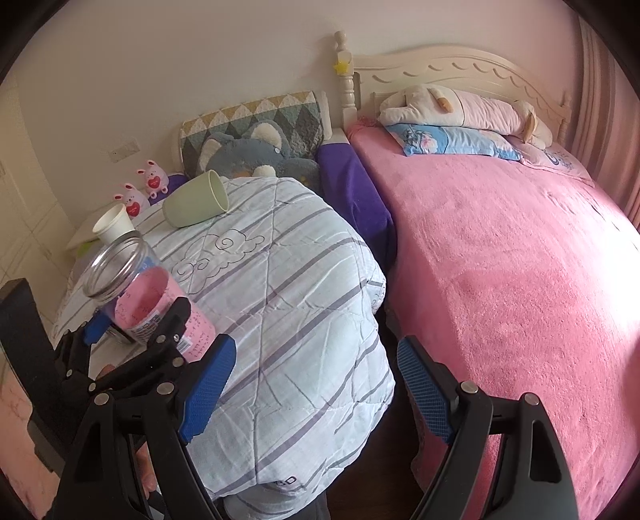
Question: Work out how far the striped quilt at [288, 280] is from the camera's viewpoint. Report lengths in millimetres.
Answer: Close to 277 mm.

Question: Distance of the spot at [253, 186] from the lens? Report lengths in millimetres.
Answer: Around 438 mm.

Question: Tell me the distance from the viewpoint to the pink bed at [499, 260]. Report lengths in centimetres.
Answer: Approximately 44.0 cm.

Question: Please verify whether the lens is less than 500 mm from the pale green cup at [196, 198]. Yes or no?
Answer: yes

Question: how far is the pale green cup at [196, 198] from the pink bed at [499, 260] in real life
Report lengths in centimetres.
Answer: 61.6 cm or so.

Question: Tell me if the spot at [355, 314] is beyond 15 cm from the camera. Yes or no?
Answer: yes

